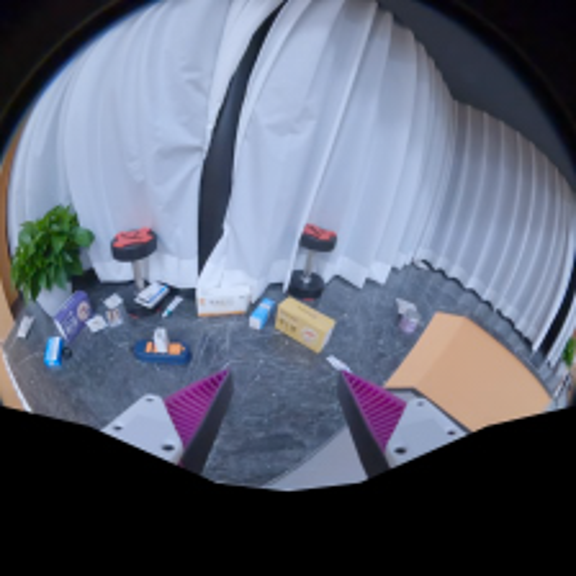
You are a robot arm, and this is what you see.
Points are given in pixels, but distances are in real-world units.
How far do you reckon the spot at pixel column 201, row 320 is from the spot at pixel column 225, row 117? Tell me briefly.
It's about 0.639 m.
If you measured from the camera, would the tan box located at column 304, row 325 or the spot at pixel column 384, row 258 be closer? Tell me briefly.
Should be the tan box located at column 304, row 325.
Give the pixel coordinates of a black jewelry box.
There isn't a black jewelry box in this view.
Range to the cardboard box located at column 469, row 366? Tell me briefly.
1.123 m, roughly.
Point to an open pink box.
No open pink box in view, so I can't say.
